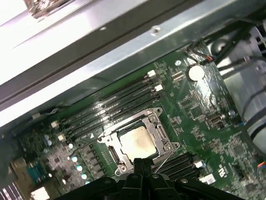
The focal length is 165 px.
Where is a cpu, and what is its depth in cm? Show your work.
Position in the image: (139, 143)
Edges: (122, 151), (151, 138)
Apparent size = √((151 - 122)² + (151 - 138)²) = 32 px
Actual size ≈ 4.5 cm
Distance = focal length × actual size / apparent size = 165 × 4.5 / 32 = 23.2 cm
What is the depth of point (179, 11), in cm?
7.8
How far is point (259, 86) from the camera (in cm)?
23.7
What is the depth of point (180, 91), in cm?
23.1
